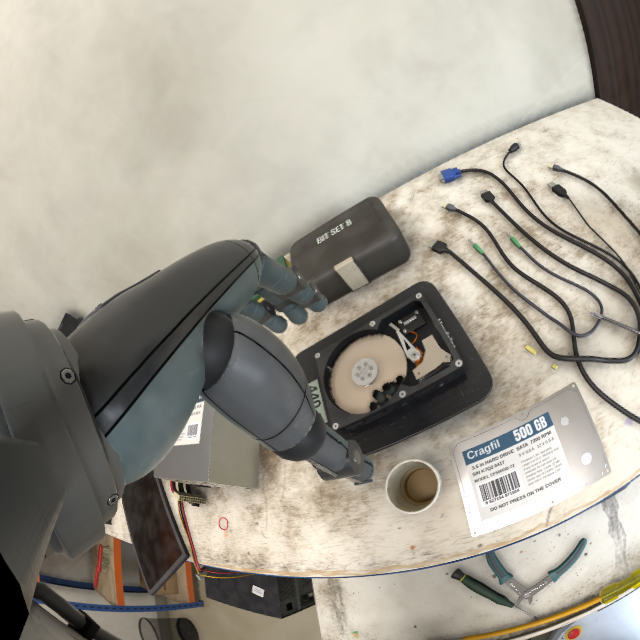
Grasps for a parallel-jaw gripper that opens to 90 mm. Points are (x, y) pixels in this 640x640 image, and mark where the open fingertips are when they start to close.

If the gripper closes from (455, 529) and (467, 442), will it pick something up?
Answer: No

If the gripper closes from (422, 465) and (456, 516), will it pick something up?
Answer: No

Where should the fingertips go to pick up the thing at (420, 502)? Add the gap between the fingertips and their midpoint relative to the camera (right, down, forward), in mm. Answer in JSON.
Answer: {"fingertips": [[418, 449], [422, 521]], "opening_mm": 71, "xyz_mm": [93, 152, 221]}

